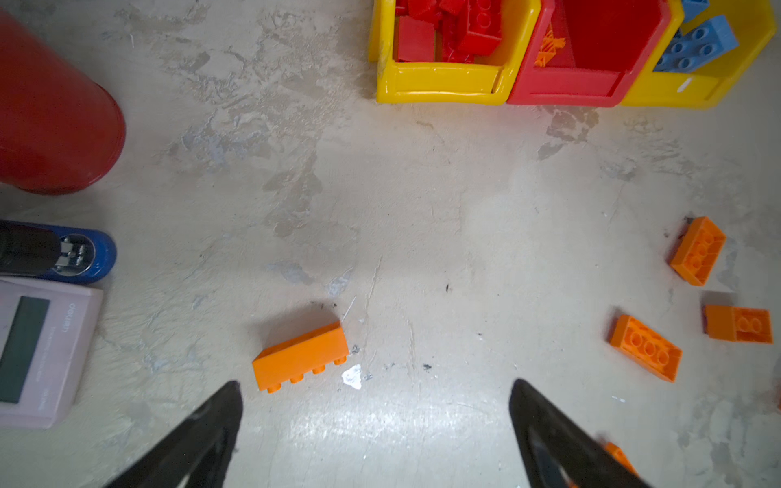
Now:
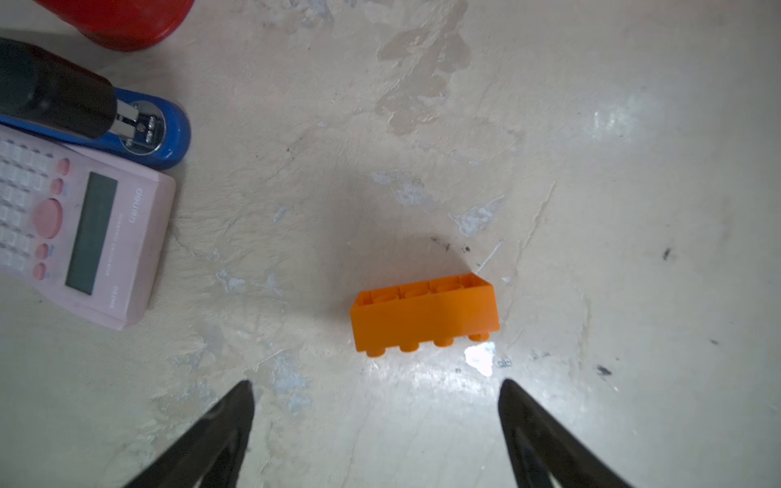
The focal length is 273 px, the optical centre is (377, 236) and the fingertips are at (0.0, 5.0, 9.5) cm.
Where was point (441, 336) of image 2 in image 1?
[317, 365]
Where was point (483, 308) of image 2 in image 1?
[339, 341]
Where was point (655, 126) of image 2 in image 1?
[428, 218]
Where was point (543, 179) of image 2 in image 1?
[374, 254]
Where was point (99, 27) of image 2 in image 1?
[29, 181]
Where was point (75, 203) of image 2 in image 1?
[4, 325]
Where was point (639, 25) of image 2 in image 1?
[412, 165]
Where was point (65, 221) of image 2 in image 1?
out of view
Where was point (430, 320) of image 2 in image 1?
[309, 356]
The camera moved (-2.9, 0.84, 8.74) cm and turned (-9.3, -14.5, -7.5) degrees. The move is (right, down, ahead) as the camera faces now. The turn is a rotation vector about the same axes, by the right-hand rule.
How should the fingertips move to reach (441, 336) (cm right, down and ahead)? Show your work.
Match in image 1: (317, 365)
Lens distortion: small
With the camera's turn undone = (317, 365) rotated by (9.3, 14.5, 7.5) degrees = (376, 308)
Disparity in x = 376 − 441 = -65 px
Pixels from centre = 376 − 377 = -1 px
Depth = (focal length × move right − pixels from centre × move ahead) ÷ disparity = (273 × (-2.9) − (-1) × 8.74) ÷ (-65) = (-791.7 − (-8.74)) ÷ (-65) = -782.96 ÷ (-65) = 12.0 cm
Right of the camera ≈ 2.8 cm
Down from the camera ≈ 4.1 cm
From the fingertips = (right, down, depth) − fingertips = (2.8, 4.1, 12.0) − (0.0, 5.0, 9.5) = (2.8, -0.9, 2.5) cm
Is that point where the fingertips would close? no
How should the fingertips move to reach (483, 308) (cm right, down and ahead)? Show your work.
Match in image 1: (339, 341)
Lens distortion: small
With the camera's turn undone = (339, 341) rotated by (9.3, 14.5, 7.5) degrees = (399, 291)
Disparity in x = 399 − 483 = -84 px
Pixels from centre = 399 − 377 = 22 px
Depth = (focal length × move right − pixels from centre × move ahead) ÷ disparity = (273 × (-2.9) − 22 × 8.74) ÷ (-84) = (-791.7 − 192.28) ÷ (-84) = -983.98 ÷ (-84) = 11.7 cm
Right of the camera ≈ 4.6 cm
Down from the camera ≈ 2.9 cm
From the fingertips = (right, down, depth) − fingertips = (4.6, 2.9, 11.7) − (0.0, 5.0, 9.5) = (4.6, -2.1, 2.2) cm
Is that point where the fingertips would close? no
